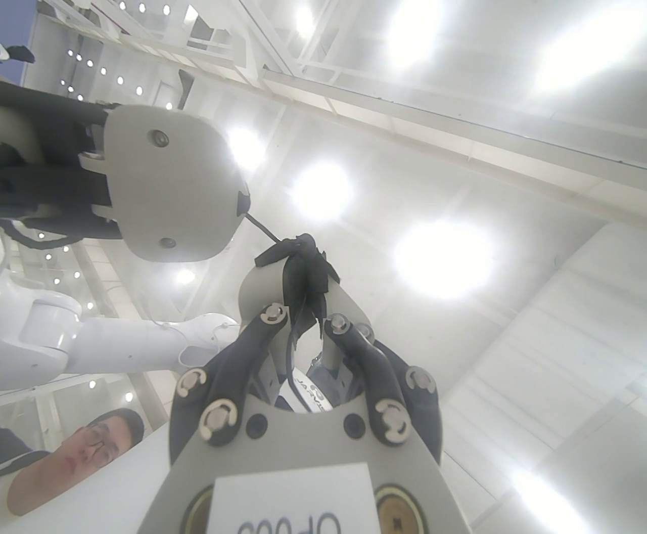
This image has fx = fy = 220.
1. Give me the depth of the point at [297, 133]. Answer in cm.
548.0 cm.
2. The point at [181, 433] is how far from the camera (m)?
0.063 m.
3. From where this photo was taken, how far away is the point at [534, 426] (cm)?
406.7 cm.
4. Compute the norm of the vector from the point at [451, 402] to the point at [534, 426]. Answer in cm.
127.6 cm.
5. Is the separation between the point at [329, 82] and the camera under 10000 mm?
Yep.
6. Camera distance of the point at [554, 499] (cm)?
345.4 cm.
